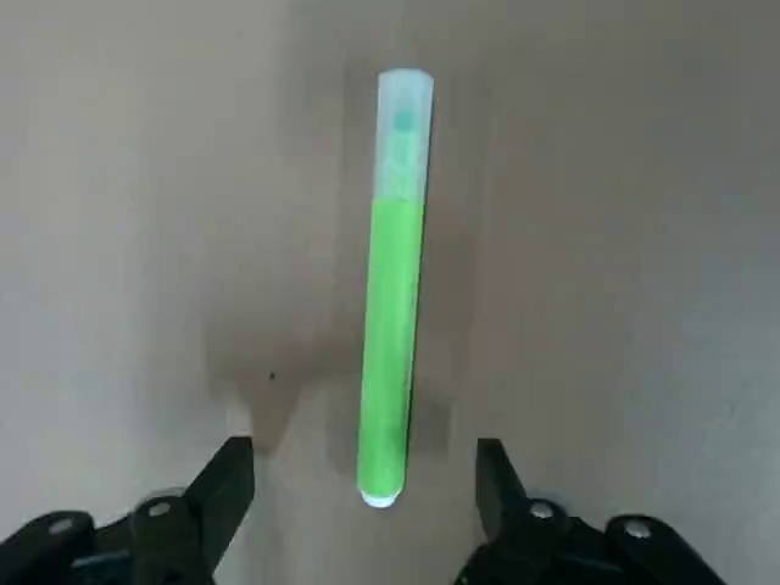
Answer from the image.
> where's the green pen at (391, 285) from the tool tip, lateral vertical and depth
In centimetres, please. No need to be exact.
right by 1 centimeter; up by 6 centimeters; back by 0 centimeters
